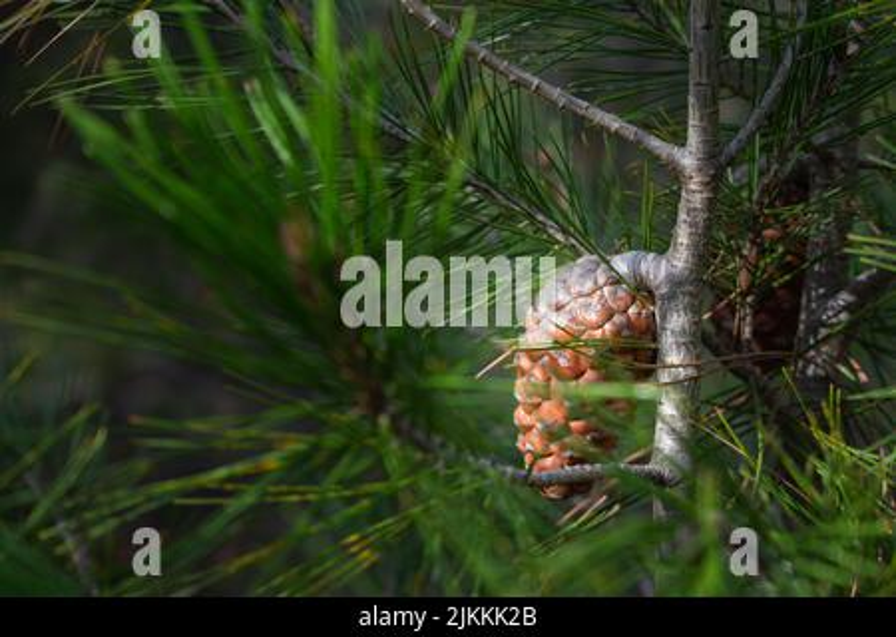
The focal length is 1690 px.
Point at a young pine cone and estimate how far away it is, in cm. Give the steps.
Pixel: (578, 365)
Edge pixels: (542, 492), (606, 265)
Apparent size = √((606 - 542)² + (492 - 265)²) = 236 px
Real size ≈ 8.5 cm
Distance from the camera = focal length × real size / apparent size = 1690 × 8.5 / 236 = 60.9 cm
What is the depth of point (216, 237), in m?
0.417
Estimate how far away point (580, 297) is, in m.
0.615
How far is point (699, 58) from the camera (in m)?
0.581
